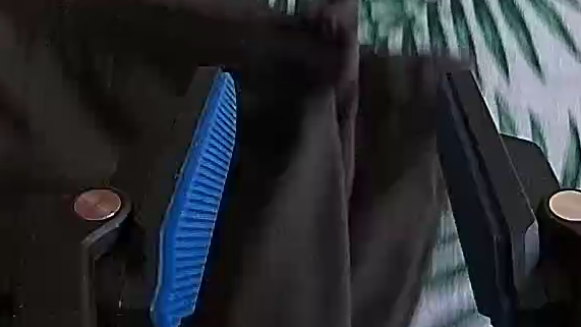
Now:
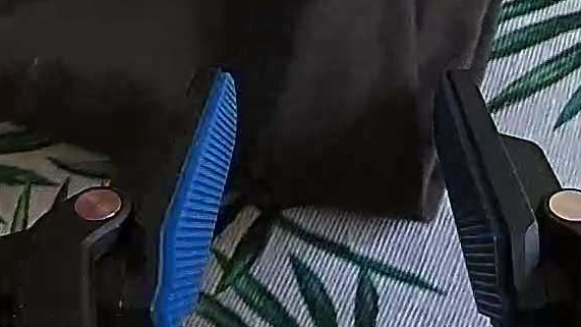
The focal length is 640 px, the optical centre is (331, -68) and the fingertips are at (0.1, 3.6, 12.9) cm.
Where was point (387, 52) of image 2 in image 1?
[324, 302]
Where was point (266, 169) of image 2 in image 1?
out of view
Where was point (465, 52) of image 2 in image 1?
[400, 293]
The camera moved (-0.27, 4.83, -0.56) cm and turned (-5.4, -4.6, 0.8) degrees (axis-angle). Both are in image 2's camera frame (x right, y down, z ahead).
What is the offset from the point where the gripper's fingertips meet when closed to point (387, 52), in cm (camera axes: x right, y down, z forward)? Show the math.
In image 1: (324, 302)
Lens distortion: too large to triangulate
Depth by eye ~ 14.7 cm
Right of the camera = (x - centre x) * depth / focal length = (387 - 331) * 14.7 / 640 = 1.3 cm
Down from the camera = (y - centre y) * depth / focal length = (52 - (-68)) * 14.7 / 640 = 2.8 cm
From the fingertips = (right, down, depth) - fingertips = (1.3, 2.8, 14.7) - (0.1, 3.6, 12.9) = (1.2, -0.8, 1.8) cm
Would closing now pinch that exact spot? no
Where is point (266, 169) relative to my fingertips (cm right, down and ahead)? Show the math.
In image 1: out of view, so can't triangulate
Depth by eye ~ 14.1 cm
Right of the camera ~ -1.5 cm
Down from the camera ~ 5.5 cm
From the fingertips = (right, down, depth) - fingertips = (-1.5, 5.5, 14.1) - (0.1, 3.6, 12.9) = (-1.6, 1.9, 1.2) cm
Would closing now pinch that exact spot? no
